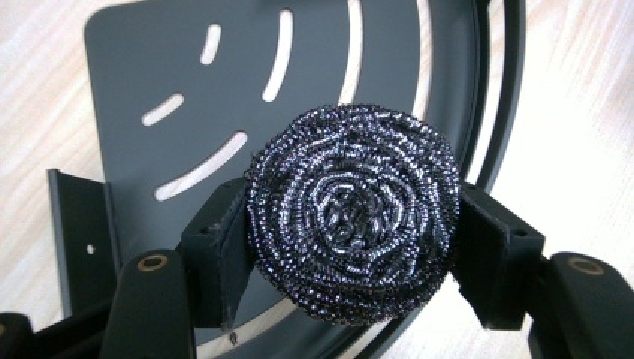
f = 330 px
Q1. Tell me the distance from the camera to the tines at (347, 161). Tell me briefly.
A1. I don't see the tines anywhere in the frame.

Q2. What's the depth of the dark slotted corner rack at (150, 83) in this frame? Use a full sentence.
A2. The distance between the lens and the dark slotted corner rack at (150, 83) is 17.8 cm.

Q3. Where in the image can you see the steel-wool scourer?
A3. (352, 213)

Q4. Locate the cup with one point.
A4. I can't see the cup here.

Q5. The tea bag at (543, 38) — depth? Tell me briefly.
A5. There isn't a tea bag in this view.

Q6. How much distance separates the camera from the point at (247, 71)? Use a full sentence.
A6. In camera coordinates, the point at (247, 71) has a depth of 18.1 cm.

